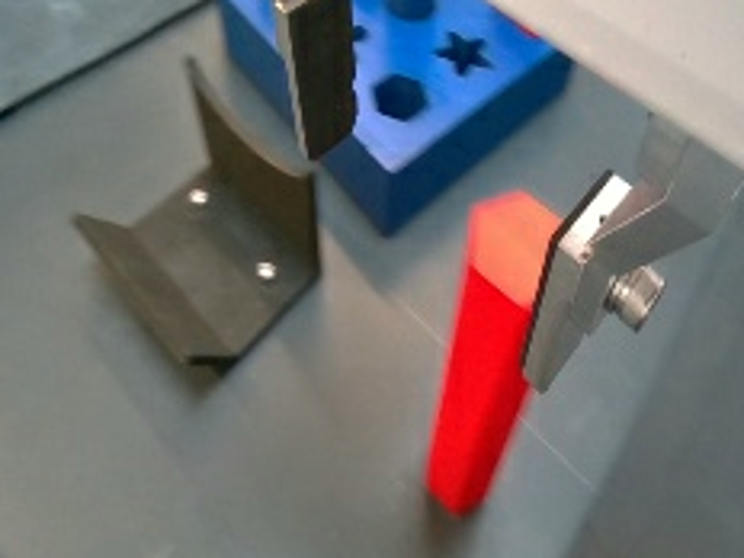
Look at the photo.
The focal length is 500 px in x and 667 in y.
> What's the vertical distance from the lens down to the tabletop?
Around 27.9 cm
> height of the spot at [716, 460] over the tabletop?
Around 4.9 cm
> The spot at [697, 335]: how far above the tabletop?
Around 1.7 cm
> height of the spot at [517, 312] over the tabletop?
Around 14.7 cm
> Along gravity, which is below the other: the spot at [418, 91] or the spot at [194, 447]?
The spot at [194, 447]
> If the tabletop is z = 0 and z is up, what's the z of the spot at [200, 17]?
Around 0.0 cm
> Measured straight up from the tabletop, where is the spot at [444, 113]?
Around 4.9 cm
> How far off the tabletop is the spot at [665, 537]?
Around 4.3 cm
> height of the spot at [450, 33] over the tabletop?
Around 4.8 cm
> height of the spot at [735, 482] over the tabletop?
Around 5.8 cm
